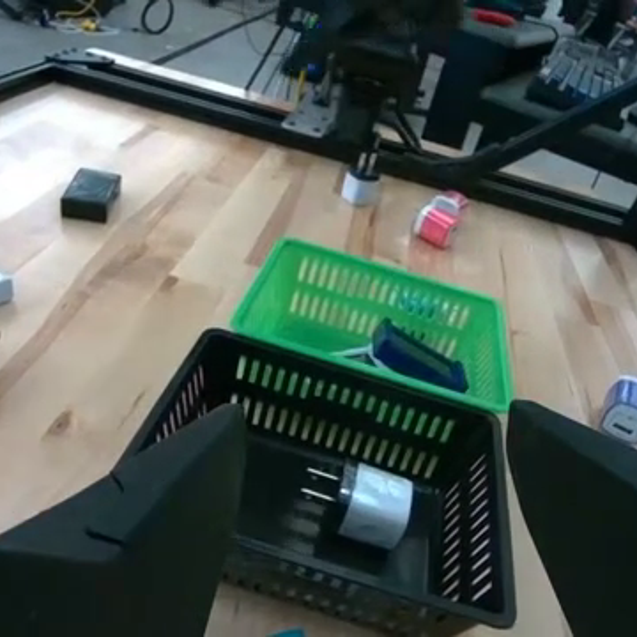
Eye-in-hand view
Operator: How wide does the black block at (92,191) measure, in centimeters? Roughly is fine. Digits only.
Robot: 4
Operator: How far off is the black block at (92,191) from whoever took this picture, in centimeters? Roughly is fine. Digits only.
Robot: 45
